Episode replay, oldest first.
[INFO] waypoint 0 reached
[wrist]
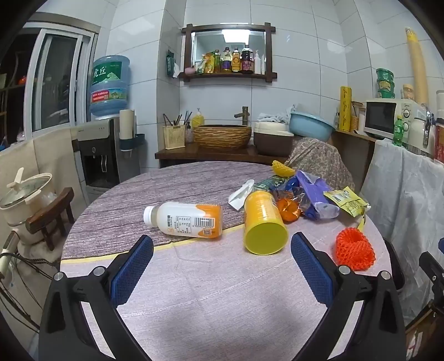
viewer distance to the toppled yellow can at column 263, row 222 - 24 cm
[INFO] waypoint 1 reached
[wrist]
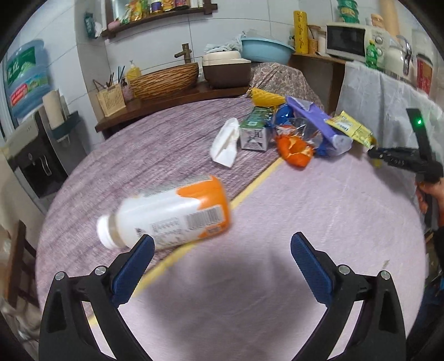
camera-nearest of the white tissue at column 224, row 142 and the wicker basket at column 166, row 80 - the white tissue
